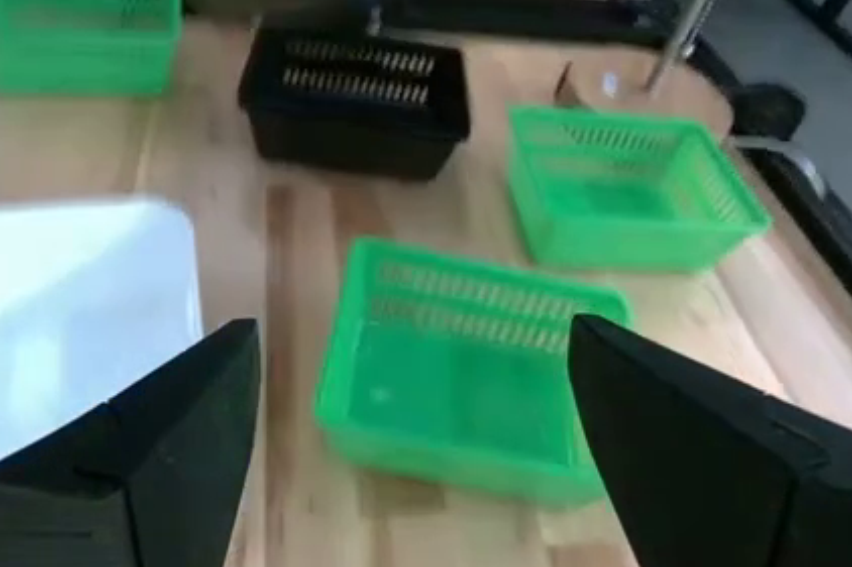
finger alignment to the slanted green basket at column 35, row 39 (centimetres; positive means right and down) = [-23.8, -2.2]
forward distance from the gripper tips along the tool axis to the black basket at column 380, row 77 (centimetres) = 39.7
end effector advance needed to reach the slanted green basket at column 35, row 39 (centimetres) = 36.9
